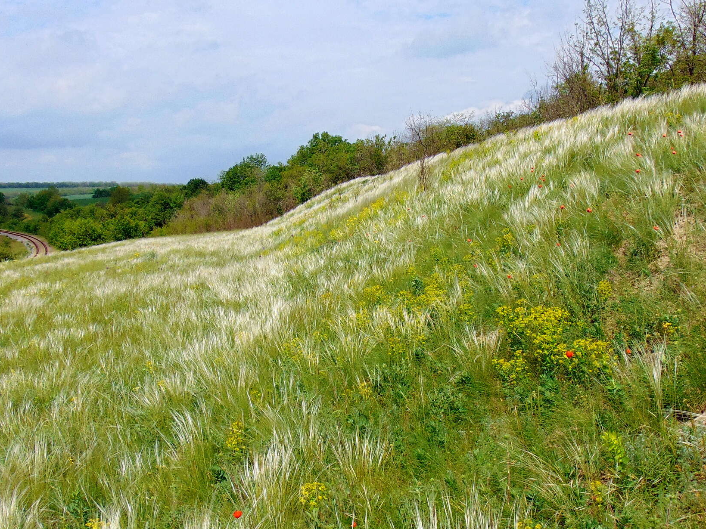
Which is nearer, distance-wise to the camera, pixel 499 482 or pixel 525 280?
pixel 499 482

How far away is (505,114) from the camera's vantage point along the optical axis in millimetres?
31029

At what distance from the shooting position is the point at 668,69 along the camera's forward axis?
19194 mm

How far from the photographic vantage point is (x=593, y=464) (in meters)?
1.65

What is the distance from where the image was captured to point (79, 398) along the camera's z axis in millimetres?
2893

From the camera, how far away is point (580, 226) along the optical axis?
3730mm

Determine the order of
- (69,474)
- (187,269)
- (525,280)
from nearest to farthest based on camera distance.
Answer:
(69,474)
(525,280)
(187,269)

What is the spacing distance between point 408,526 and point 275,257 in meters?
7.73

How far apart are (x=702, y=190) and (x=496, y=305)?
1.96 m

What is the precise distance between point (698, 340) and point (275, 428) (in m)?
2.23

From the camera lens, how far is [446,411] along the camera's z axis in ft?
7.43

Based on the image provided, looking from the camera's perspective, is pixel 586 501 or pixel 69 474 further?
pixel 69 474

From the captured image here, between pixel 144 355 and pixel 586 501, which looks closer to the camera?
pixel 586 501

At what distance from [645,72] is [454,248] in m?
20.5

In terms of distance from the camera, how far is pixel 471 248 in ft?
14.7

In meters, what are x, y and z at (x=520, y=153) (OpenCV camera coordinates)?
(3.15, -2.08, 7.72)

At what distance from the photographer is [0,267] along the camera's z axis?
18645 millimetres

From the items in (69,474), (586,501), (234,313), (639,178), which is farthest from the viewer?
(234,313)

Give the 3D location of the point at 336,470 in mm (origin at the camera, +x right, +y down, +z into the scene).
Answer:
(-79, 987, 1958)

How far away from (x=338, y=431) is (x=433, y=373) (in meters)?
0.79

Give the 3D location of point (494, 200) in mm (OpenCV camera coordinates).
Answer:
(1932, -869, 5584)

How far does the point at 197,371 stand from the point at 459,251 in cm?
296

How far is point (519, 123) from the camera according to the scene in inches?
1014
